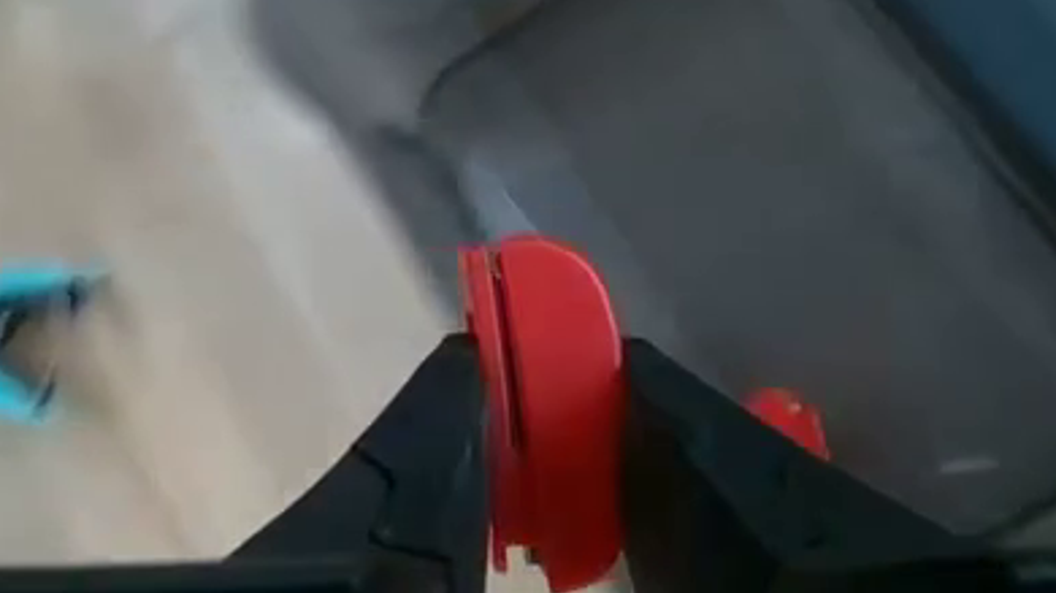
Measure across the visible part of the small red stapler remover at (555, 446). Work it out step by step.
Actual size ≈ 3.9 cm
Edge pixels: (534, 238), (571, 591)
Apparent size = √((571 - 534)² + (591 - 238)²) = 355 px
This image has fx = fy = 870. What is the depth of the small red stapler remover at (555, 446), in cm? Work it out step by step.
Depth = focal length · actual size / apparent size = 870 · 3.9 / 355 = 9.6 cm
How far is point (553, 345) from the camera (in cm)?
9.3
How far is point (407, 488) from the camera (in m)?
0.067
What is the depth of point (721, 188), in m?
0.225
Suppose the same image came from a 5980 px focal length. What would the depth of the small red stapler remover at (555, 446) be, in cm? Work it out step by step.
Depth = focal length · actual size / apparent size = 5980 · 3.9 / 355 = 65.7 cm
